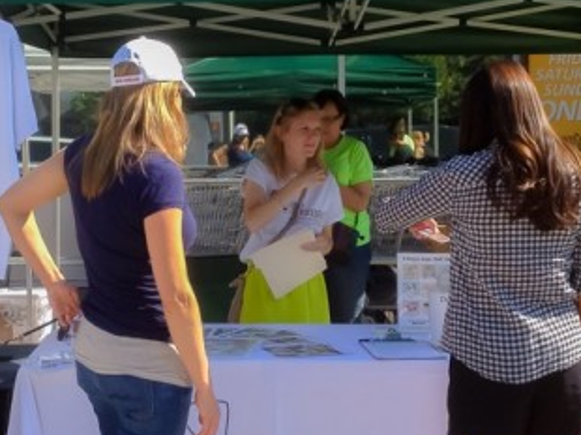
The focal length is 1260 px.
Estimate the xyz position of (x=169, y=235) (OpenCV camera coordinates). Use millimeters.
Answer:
(-307, 45, 3194)

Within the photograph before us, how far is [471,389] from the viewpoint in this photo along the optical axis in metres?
3.54

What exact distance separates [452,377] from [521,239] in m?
0.47

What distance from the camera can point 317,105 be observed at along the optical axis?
573 cm

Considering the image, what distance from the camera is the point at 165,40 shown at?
687cm

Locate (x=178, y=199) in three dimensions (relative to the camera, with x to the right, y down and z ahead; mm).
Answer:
(-288, -46, 3248)

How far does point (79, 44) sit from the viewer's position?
687cm

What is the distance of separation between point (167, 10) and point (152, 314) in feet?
11.4

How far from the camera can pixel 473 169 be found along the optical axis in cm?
350

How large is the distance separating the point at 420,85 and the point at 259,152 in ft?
17.9

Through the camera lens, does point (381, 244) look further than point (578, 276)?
Yes

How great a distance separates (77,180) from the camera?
132 inches

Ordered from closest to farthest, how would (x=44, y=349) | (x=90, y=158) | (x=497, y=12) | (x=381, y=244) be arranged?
(x=90, y=158) → (x=44, y=349) → (x=497, y=12) → (x=381, y=244)

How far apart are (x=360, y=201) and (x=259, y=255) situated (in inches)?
31.4

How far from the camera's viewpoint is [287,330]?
5.00 metres

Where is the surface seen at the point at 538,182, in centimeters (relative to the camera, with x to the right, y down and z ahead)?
(66, -9, 338)

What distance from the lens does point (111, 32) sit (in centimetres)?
676

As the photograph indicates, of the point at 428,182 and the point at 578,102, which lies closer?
the point at 428,182

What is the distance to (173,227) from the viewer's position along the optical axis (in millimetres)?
3198

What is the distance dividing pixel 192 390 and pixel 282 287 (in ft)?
6.79

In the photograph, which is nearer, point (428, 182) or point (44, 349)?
point (428, 182)

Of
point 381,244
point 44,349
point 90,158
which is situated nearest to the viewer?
point 90,158

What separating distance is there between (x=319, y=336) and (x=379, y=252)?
411 centimetres
